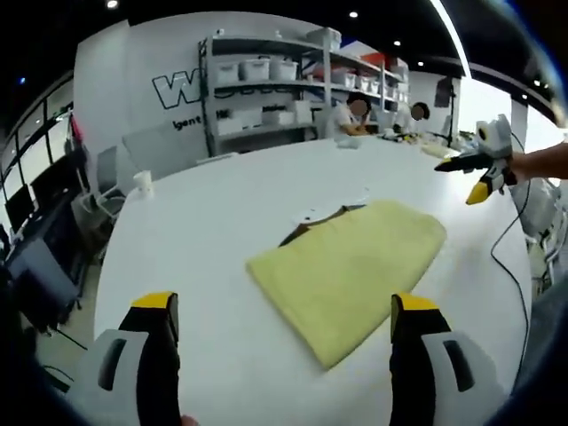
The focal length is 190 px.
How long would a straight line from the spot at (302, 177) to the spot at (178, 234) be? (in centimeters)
38.5 cm.
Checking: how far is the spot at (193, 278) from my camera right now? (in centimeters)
26.4 cm.
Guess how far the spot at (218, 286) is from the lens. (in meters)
0.254 m.
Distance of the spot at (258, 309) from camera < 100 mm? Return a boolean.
False
